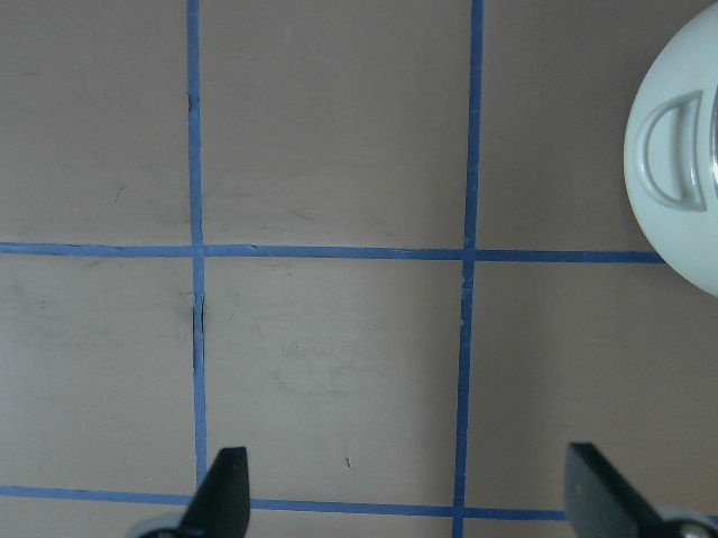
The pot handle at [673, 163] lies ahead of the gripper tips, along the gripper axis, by seven inches.
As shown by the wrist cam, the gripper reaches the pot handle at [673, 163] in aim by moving up.
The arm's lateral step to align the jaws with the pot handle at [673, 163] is seven inches to the right.
